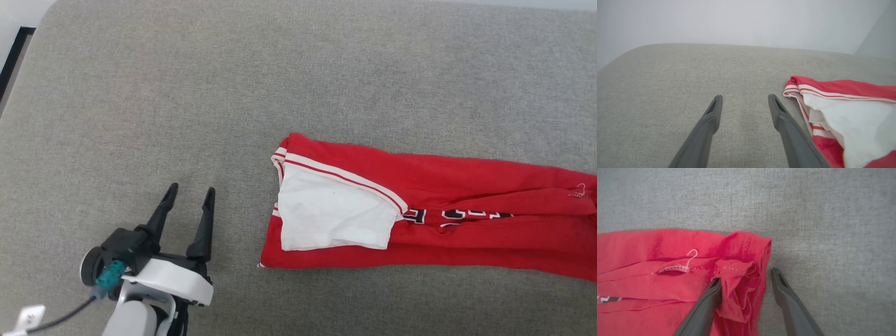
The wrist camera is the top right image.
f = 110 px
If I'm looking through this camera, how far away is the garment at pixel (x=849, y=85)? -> about 20.2cm
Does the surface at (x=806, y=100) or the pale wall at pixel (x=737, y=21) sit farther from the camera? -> the pale wall at pixel (x=737, y=21)
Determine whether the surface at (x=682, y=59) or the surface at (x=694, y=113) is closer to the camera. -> the surface at (x=694, y=113)
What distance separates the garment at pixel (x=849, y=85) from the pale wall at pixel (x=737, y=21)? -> about 43.5cm
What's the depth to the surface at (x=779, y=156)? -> about 13.8cm
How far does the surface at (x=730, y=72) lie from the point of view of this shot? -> about 25.2cm
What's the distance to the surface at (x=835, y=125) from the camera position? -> about 12.8cm
